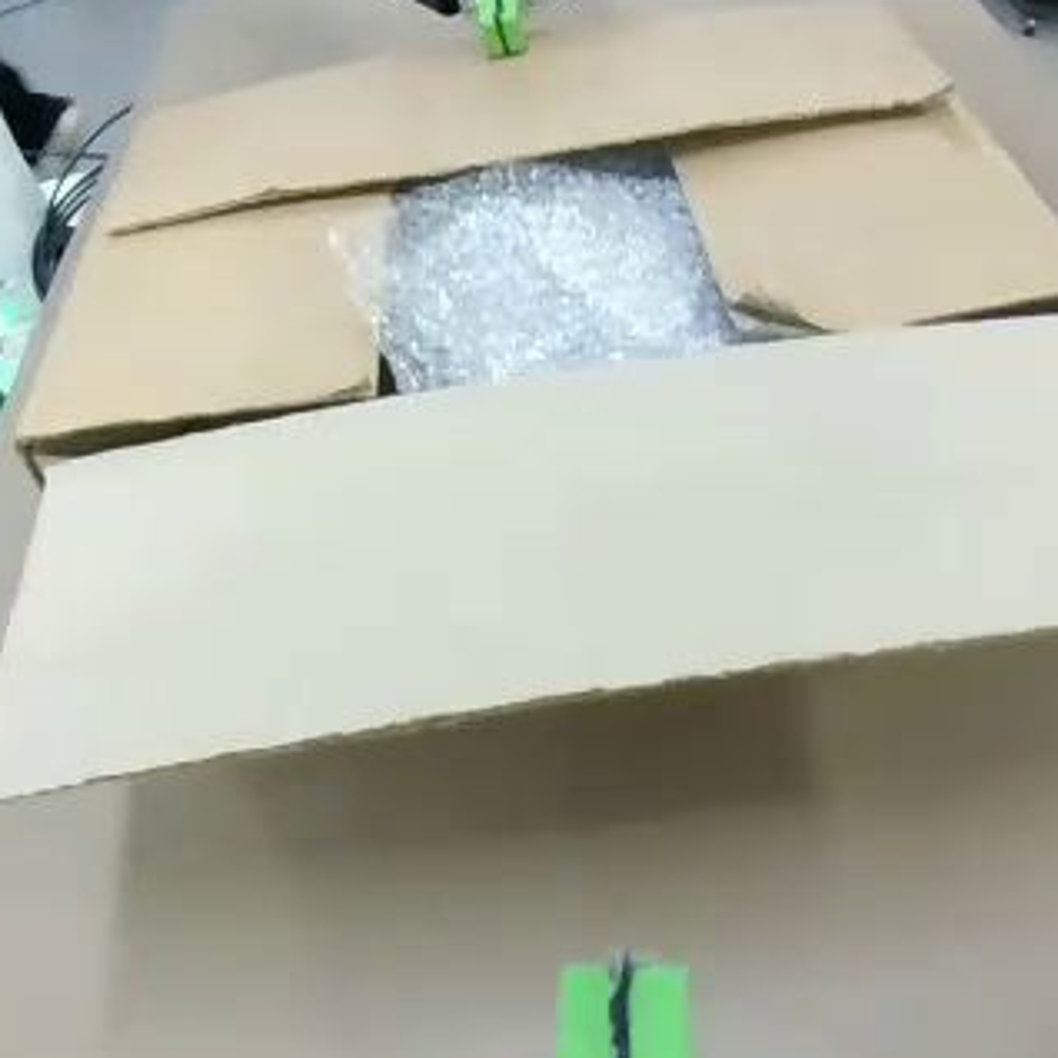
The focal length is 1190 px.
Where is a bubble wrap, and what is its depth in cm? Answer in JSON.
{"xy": [514, 271], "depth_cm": 38.1}
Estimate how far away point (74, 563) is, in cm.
32.1
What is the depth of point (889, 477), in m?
0.302
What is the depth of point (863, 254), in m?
0.364
